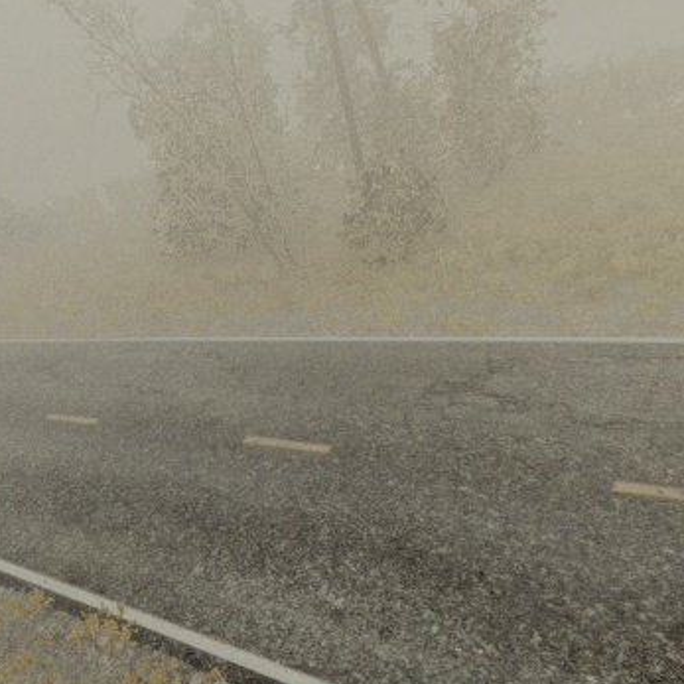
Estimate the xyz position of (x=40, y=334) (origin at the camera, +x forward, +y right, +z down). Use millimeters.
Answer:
(19938, -9998, -232)

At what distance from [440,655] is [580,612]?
1514 mm

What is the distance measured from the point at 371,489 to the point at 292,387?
12.1 ft

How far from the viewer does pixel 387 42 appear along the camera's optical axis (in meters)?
22.8

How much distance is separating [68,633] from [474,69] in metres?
16.6

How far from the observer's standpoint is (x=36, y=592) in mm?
8979

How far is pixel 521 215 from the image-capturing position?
1627cm

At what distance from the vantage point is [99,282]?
77.5 ft

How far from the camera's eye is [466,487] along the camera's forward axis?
8.62 meters

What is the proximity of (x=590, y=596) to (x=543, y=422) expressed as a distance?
3048mm

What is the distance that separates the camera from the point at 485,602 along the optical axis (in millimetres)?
7022

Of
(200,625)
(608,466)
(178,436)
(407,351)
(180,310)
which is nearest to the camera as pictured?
(200,625)

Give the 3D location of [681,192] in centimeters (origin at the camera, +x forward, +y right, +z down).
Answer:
(1645, 802, -351)

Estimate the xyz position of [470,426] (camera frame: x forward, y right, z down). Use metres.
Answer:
(9.76, 1.89, 1.32)

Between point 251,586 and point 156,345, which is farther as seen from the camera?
point 156,345

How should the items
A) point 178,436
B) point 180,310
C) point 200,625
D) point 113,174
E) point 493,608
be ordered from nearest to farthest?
point 493,608
point 200,625
point 178,436
point 180,310
point 113,174

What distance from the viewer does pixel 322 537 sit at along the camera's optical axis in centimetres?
846

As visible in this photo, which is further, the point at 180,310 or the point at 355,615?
the point at 180,310

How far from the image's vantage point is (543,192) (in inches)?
720

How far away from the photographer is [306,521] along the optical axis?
8801 millimetres

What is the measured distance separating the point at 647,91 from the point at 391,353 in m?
15.6
